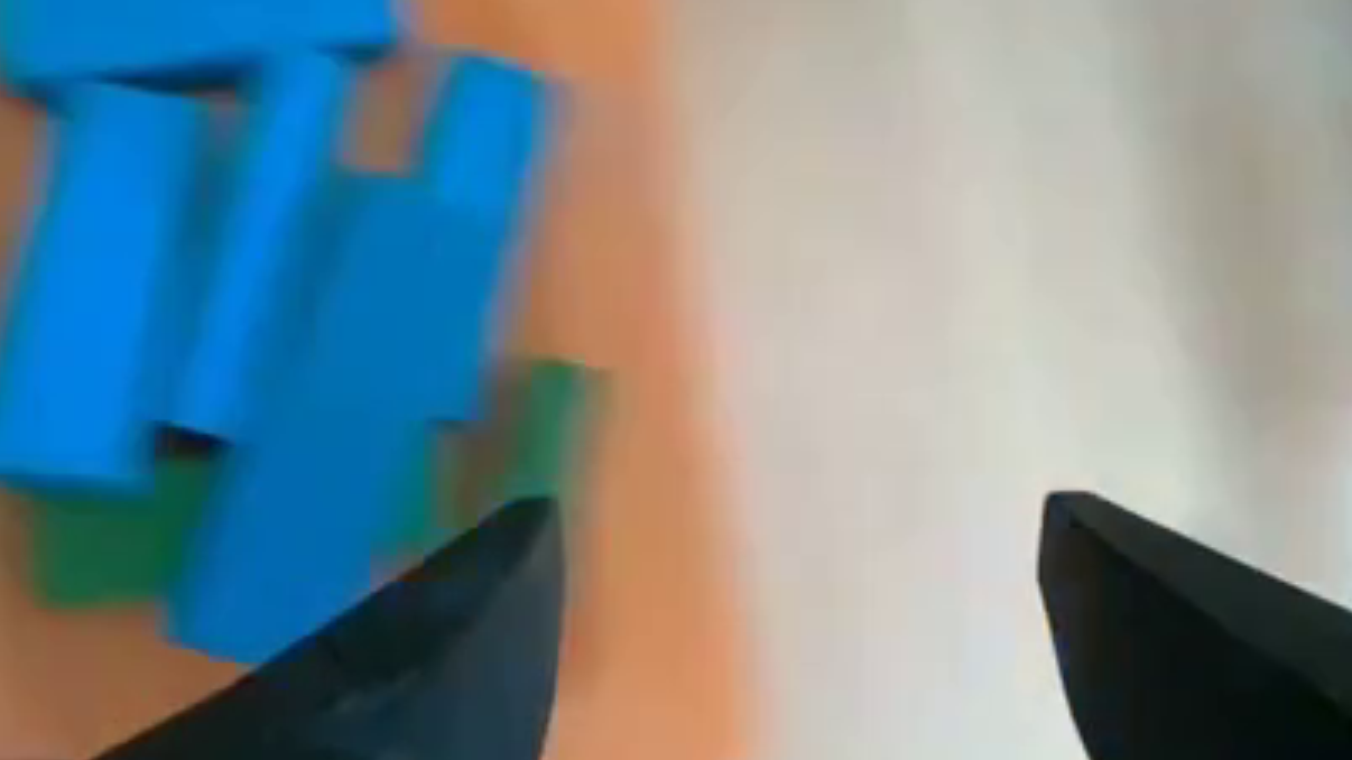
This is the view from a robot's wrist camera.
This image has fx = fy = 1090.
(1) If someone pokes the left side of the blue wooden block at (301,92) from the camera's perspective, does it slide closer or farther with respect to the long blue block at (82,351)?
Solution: farther
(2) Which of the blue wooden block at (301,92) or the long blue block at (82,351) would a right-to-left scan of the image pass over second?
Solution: the long blue block
